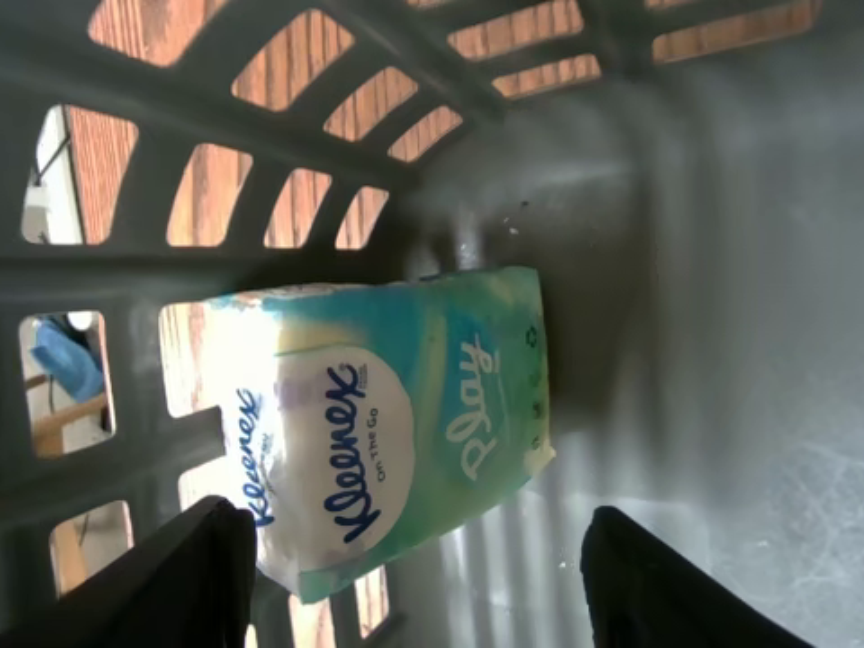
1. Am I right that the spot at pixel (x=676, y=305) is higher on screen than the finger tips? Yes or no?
Yes
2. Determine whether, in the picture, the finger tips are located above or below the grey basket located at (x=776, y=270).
Below
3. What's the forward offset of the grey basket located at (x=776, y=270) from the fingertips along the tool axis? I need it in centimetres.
4.8 cm
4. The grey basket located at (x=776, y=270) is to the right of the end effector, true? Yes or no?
Yes
